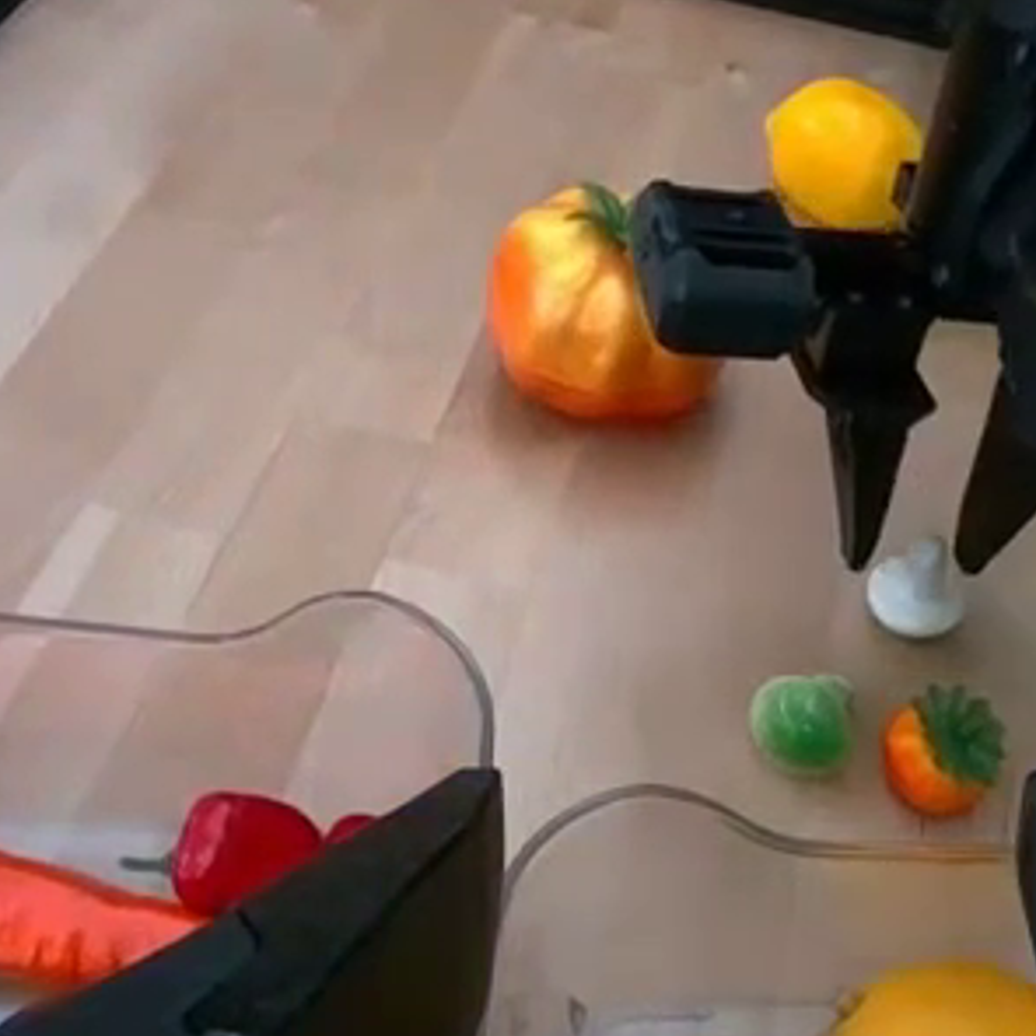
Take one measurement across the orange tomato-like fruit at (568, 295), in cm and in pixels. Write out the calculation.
True span ≈ 7.4 cm
Edge pixels: (520, 215), (643, 418)
Span in the image = √((643 − 520)² + (418 − 215)²) = 237 px
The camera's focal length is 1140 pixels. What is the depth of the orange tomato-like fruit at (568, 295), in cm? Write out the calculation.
Depth = focal length × true span ÷ span in the image = 1140 × 7.4 ÷ 237 = 35.6 cm
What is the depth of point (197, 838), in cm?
26.6
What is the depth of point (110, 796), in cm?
29.5
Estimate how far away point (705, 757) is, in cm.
32.1
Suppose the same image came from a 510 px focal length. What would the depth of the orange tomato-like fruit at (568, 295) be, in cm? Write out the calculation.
Depth = focal length × true span ÷ span in the image = 510 × 7.4 ÷ 237 = 15.9 cm
